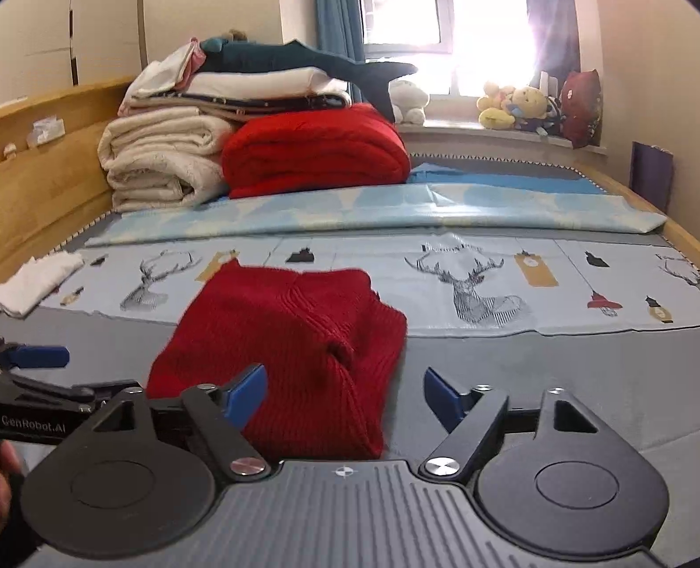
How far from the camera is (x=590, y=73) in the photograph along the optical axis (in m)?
0.933

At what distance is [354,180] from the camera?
94.9 centimetres

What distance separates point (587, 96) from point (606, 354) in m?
1.337

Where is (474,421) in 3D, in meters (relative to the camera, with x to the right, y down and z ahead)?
(0.031, 0.034, 0.074)

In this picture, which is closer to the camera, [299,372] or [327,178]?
[299,372]

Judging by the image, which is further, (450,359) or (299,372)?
(450,359)

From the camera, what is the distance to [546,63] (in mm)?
1317

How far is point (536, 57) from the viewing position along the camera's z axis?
1.341 m

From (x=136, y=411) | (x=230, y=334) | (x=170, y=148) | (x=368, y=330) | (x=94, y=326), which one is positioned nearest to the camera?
(x=136, y=411)

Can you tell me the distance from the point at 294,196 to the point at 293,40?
2.035 feet

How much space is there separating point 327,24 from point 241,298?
1.933m

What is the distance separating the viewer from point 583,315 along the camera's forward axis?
1.355 ft

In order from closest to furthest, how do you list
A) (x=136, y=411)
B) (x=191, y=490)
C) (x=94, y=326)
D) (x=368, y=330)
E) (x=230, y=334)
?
(x=191, y=490)
(x=136, y=411)
(x=230, y=334)
(x=368, y=330)
(x=94, y=326)

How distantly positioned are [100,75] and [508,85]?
1.935m

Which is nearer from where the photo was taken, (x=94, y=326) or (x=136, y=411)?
(x=136, y=411)

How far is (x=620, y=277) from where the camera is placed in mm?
486

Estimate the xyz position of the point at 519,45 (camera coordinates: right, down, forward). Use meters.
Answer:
(1.075, -1.523, 1.485)

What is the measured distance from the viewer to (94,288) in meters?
0.610

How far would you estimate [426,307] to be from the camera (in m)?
0.472

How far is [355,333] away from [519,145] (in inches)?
53.11

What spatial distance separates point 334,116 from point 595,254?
79.0 centimetres

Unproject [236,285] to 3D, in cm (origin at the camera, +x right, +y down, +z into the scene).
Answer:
(-14.2, 0.2, 40.1)

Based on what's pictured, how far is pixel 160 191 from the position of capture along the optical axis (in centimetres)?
100.2
